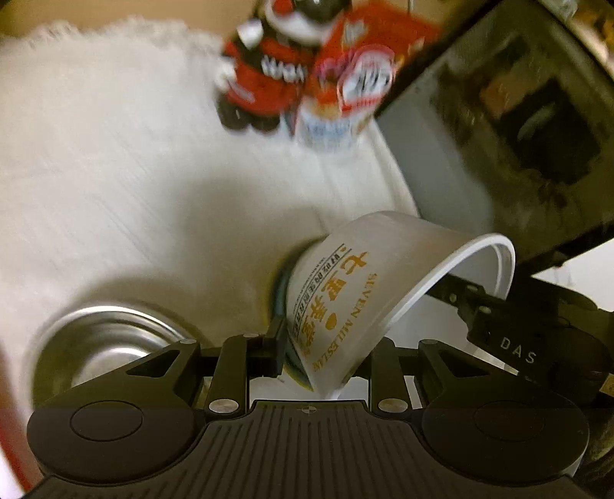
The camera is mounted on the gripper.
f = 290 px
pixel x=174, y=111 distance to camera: 0.31 m
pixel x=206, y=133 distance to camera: 0.34 m
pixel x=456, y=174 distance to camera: 0.38 m
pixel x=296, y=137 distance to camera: 0.39 m
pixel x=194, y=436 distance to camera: 0.05 m
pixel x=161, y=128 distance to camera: 0.30 m
